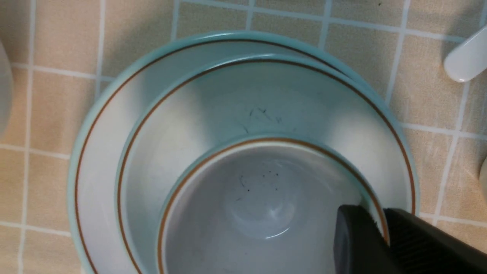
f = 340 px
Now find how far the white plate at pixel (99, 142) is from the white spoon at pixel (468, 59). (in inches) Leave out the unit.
7.3
